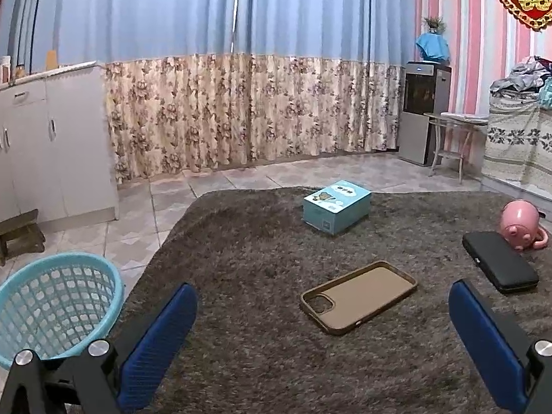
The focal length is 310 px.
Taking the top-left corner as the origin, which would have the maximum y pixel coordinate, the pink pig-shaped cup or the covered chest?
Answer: the pink pig-shaped cup
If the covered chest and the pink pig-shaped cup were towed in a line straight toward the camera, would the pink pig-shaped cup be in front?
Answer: yes
